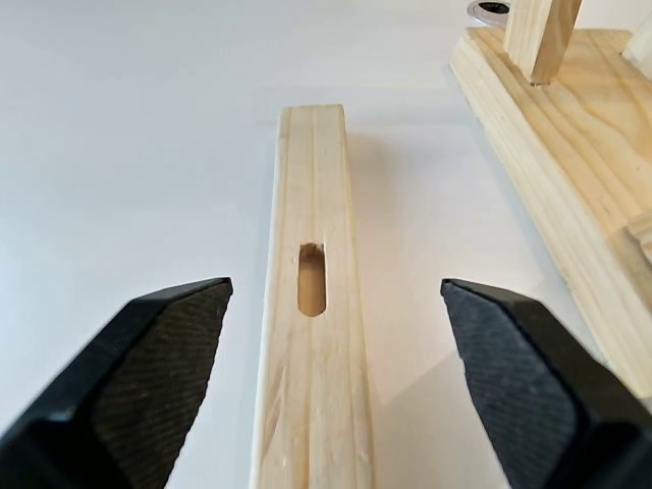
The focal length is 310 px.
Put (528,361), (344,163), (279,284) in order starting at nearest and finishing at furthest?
(528,361) → (279,284) → (344,163)

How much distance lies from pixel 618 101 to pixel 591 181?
0.267ft

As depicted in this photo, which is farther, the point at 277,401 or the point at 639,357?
the point at 639,357

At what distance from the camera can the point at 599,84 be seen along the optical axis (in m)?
0.186

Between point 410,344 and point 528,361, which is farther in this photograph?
point 410,344

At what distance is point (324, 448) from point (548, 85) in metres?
0.228

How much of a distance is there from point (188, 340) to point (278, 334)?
1.37 inches

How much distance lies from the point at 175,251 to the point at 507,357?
0.142 meters

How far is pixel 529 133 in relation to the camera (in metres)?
0.165

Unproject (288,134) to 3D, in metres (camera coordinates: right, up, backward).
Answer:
(-0.022, 0.067, -0.156)

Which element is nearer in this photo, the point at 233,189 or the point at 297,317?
the point at 297,317

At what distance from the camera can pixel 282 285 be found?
0.376ft

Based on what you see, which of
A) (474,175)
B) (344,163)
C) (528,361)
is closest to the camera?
(528,361)

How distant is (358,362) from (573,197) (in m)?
0.125

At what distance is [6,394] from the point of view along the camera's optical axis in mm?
116

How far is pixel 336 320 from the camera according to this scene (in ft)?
0.353

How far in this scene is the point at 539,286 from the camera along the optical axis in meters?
0.146

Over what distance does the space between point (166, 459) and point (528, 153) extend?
0.658 ft

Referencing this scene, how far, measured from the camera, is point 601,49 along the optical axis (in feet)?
0.676

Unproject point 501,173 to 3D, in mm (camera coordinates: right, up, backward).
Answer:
(101, 56, -184)

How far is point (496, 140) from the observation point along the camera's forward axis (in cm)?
19.1

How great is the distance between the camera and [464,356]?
85 millimetres

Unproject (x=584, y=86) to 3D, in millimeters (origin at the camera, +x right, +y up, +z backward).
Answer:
(151, 109, -184)
